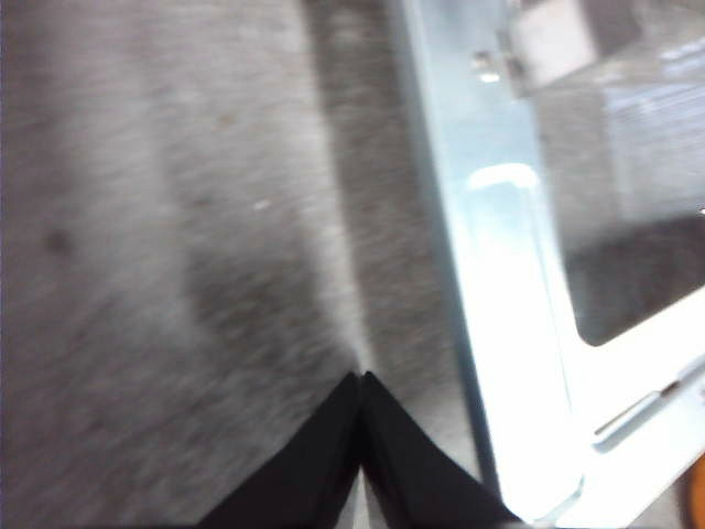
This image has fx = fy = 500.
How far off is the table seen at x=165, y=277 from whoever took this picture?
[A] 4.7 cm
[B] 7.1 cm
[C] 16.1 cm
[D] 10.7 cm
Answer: D
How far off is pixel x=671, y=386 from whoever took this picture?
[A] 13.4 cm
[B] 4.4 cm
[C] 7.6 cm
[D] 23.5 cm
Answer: A
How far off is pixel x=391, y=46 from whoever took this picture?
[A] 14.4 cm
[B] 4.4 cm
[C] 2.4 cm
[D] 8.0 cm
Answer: A
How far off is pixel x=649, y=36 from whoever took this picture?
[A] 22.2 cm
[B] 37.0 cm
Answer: A
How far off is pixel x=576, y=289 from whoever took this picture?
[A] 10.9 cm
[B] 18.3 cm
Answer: B
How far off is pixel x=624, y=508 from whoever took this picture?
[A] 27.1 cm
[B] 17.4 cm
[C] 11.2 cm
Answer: C
